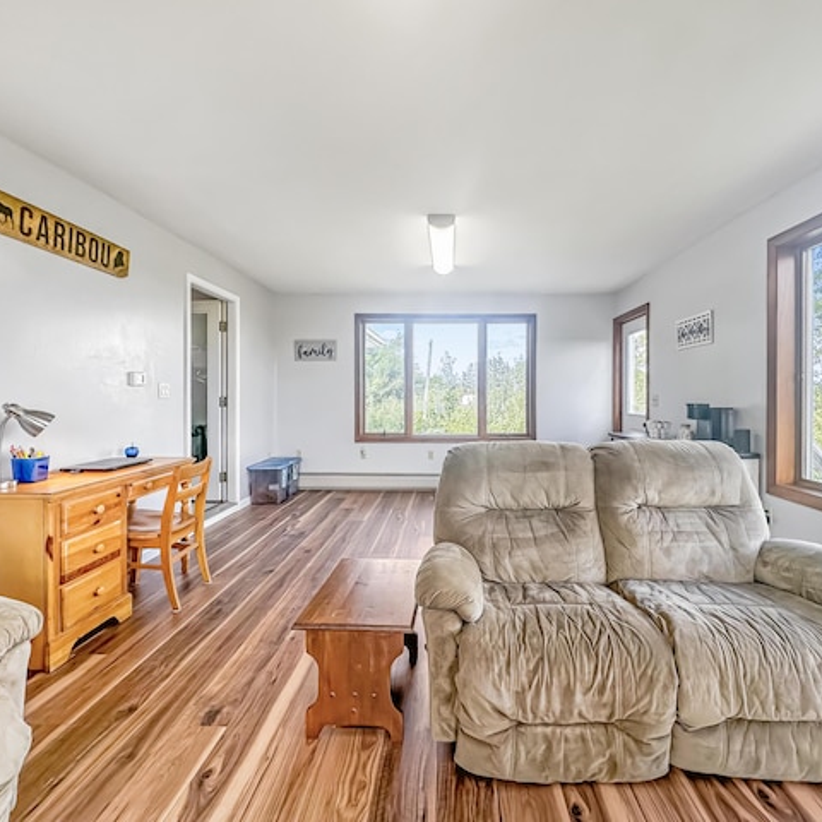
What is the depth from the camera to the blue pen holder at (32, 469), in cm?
217.8
